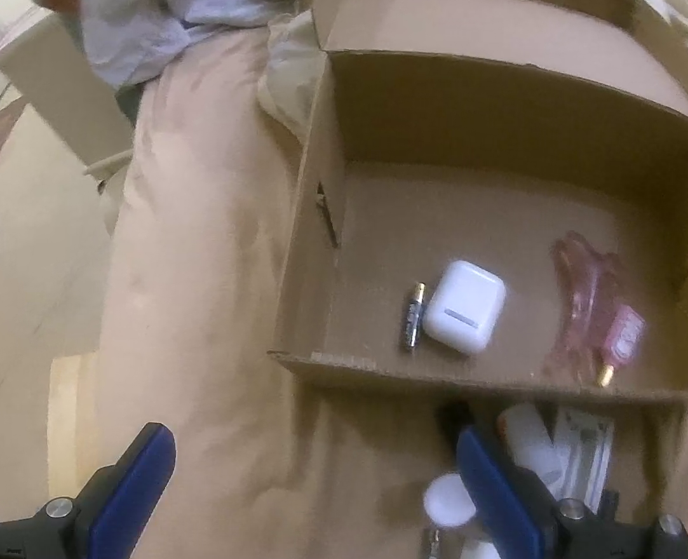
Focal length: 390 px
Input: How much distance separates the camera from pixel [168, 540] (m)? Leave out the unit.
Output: 0.192
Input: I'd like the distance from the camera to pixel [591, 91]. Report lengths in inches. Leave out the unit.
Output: 7.6
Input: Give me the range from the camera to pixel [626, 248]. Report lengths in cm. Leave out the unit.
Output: 25.3
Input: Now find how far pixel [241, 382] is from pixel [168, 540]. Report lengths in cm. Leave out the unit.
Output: 12.0
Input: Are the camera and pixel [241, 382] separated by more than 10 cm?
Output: Yes
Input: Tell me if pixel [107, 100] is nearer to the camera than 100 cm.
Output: Yes
